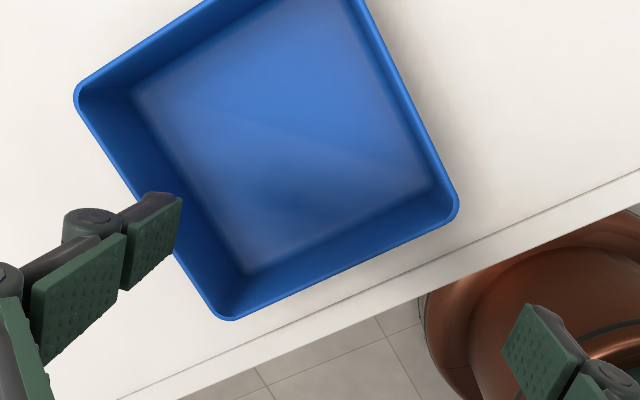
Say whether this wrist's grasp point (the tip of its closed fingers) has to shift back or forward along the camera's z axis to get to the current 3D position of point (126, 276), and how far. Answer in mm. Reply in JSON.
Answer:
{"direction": "back", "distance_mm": 31}

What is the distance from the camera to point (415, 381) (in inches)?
43.99

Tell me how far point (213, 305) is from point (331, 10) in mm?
157

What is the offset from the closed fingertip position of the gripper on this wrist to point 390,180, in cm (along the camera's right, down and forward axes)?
(2.8, -4.1, 6.2)

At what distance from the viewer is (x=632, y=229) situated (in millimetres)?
764

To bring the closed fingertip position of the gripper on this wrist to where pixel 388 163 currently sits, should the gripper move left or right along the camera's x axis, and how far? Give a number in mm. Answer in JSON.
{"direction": "right", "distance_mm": 27}

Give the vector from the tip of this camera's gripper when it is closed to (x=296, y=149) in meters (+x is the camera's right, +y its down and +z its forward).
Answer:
(-0.023, -0.058, 0.062)

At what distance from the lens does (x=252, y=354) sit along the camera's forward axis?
273 mm

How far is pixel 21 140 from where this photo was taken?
246 mm

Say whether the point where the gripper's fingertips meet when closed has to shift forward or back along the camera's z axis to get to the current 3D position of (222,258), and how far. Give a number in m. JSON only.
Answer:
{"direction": "forward", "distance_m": 0.071}

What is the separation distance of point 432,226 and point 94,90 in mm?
164

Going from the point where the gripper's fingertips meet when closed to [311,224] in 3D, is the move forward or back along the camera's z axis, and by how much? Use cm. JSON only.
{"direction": "forward", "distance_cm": 7.3}

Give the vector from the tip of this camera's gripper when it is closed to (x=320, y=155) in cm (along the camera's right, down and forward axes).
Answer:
(-1.0, -5.5, 6.2)

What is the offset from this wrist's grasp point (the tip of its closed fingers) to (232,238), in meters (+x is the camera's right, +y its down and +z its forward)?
(-0.061, -0.008, 0.080)

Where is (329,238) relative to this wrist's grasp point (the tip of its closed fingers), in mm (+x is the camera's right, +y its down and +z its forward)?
(-5, -9, 71)

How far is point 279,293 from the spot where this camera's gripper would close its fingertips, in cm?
5.0

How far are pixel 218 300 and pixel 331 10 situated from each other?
15.5 centimetres

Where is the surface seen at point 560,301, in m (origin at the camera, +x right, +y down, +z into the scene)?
(0.363, 0.153, 0.643)

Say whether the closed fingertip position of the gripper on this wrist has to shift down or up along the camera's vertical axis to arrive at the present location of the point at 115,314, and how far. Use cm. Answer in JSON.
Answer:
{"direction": "down", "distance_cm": 4.3}

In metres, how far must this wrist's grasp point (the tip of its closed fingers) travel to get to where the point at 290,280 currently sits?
0.052
